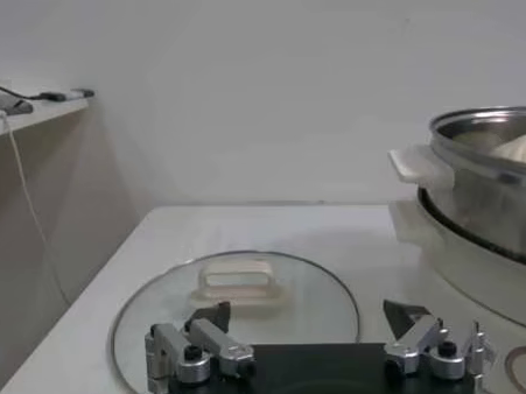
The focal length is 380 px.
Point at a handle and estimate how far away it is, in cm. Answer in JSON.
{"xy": [422, 170], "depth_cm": 33.1}
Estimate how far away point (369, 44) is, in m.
0.642
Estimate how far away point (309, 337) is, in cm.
42.4
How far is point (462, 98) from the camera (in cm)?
67.3
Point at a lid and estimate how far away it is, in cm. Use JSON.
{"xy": [293, 307], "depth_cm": 47.0}
